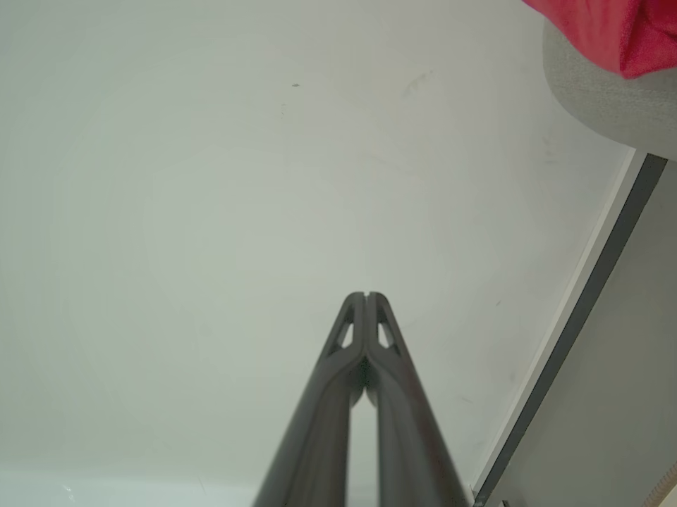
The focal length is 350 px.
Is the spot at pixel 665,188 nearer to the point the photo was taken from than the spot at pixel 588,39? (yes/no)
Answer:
No.
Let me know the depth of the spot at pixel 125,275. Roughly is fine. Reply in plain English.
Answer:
The scene depth at the spot at pixel 125,275 is 25 inches.
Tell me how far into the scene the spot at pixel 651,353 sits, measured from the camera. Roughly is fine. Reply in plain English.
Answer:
Measured from the camera, the spot at pixel 651,353 is 19 inches away.
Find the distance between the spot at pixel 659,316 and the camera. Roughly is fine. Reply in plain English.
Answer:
The spot at pixel 659,316 is at a depth of 19 inches.
